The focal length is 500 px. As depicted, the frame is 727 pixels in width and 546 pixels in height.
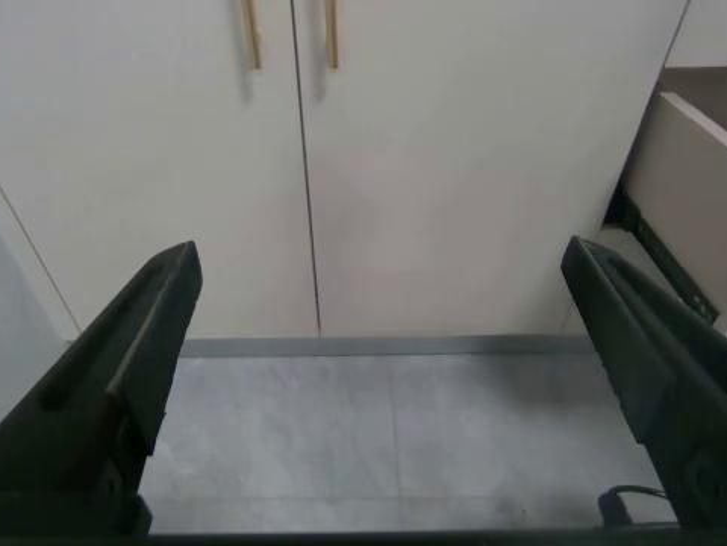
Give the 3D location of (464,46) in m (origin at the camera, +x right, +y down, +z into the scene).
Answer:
(0.113, -0.253, 0.546)

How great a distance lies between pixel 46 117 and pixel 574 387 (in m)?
0.942

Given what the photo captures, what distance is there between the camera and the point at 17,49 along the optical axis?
1.690 feet

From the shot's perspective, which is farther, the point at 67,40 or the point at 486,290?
the point at 486,290

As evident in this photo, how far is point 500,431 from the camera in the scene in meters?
0.865

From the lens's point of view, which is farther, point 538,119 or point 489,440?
point 489,440

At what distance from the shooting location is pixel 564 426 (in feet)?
2.852

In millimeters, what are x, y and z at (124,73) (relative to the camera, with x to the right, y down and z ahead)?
(-269, -226, 542)

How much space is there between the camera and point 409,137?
0.618 meters

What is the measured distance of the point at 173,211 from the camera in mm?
673

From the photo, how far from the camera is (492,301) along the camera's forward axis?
0.835 metres

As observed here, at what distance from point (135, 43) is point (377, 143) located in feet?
0.973

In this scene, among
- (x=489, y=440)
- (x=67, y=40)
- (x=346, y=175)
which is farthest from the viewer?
(x=489, y=440)

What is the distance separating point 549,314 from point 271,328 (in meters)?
0.488

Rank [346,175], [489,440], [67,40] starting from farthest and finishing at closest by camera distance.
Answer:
[489,440] → [346,175] → [67,40]

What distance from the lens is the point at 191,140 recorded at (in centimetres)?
60.2

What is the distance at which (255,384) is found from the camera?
0.925 m

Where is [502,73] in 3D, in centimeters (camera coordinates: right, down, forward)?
(16.1, -23.1, 57.0)

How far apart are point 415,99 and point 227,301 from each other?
17.16 inches

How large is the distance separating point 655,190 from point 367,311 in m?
0.454

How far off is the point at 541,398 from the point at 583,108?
0.532 metres

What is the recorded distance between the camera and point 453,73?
566 mm

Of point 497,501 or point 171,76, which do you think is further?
point 497,501
